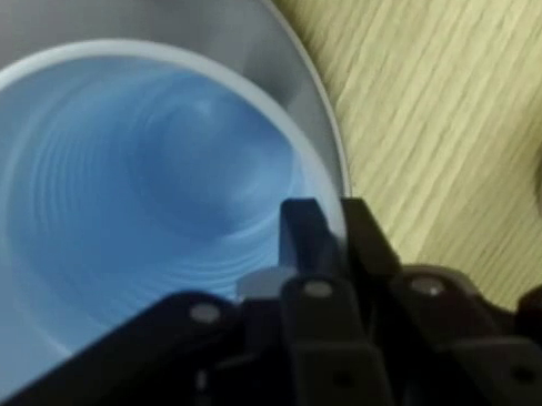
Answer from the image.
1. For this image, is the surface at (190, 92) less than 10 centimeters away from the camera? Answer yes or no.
No.
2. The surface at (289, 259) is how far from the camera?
15.5 centimeters.
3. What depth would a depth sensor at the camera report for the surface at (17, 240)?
Close to 19.9 centimeters.
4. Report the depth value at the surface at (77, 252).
About 22.4 centimeters.
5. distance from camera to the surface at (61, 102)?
20.2 centimeters, roughly.
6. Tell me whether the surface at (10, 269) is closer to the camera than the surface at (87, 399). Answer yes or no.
No.
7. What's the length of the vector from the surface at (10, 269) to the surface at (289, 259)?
It comes to 7.8 centimeters.
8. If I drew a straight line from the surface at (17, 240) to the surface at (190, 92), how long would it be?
Around 8.9 centimeters, point to point.
